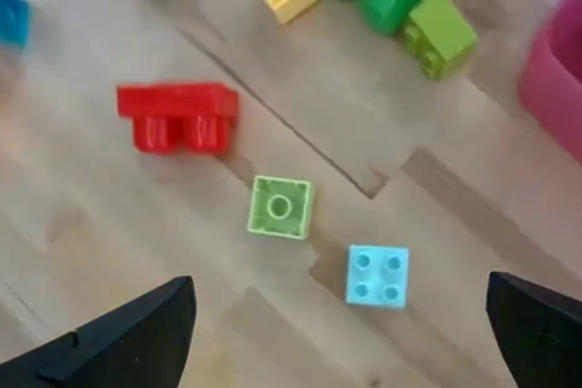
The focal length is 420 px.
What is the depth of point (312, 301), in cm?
25.0
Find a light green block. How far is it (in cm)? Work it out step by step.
Pixel: (281, 206)
Opposite edges: (251, 203), (310, 211)
Span in pixels = sqrt((310 - 251)**2 + (211 - 203)**2) = 60 px
Physical span ~ 3.4 cm
Depth = focal length * physical span / span in pixels = 420 * 3.4 / 60 = 23.8 cm
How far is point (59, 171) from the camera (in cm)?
27.9
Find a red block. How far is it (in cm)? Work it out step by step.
Pixel: (176, 116)
Opposite edges: (126, 118), (238, 118)
Span in pixels = 238 - 126 = 112 px
Physical span ~ 6.4 cm
Depth = focal length * physical span / span in pixels = 420 * 6.4 / 112 = 24.0 cm
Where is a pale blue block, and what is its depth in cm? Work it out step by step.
Pixel: (377, 276)
Opposite edges: (346, 274), (407, 278)
Span in pixels = sqrt((407 - 346)**2 + (278 - 274)**2) = 61 px
Physical span ~ 3.3 cm
Depth = focal length * physical span / span in pixels = 420 * 3.3 / 61 = 22.7 cm
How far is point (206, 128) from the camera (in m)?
0.235
